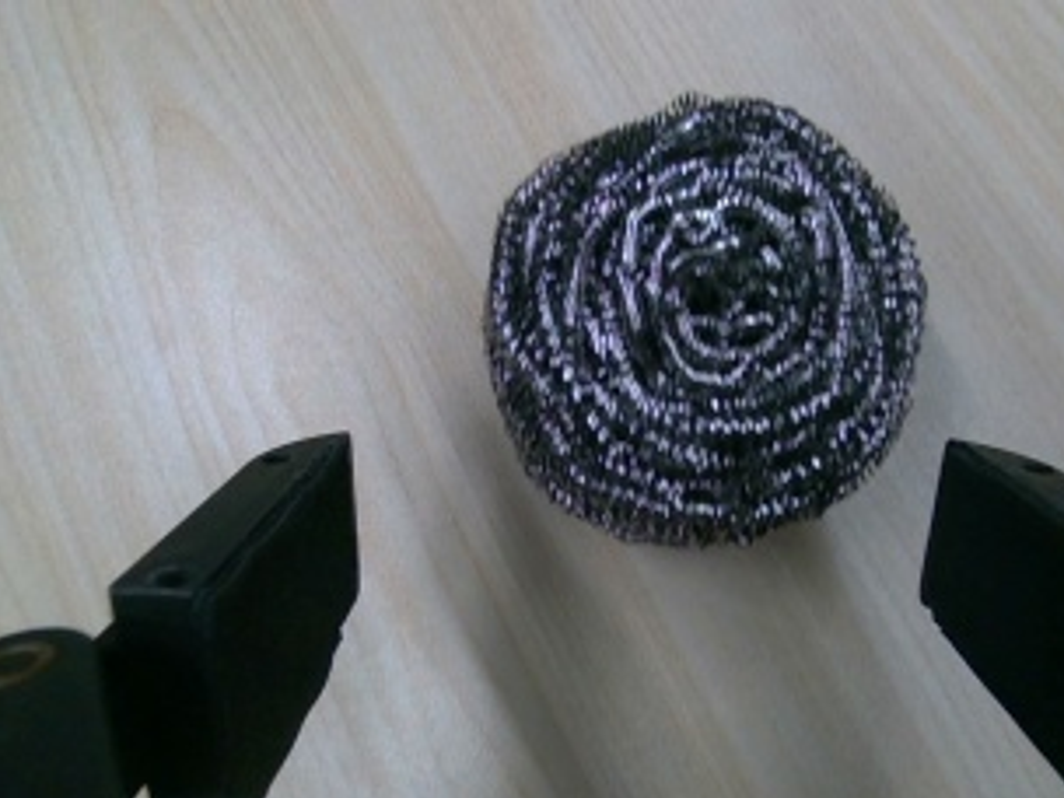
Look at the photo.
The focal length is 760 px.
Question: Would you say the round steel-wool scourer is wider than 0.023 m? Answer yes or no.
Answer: Yes.

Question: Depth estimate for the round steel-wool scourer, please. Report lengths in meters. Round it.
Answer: 0.09

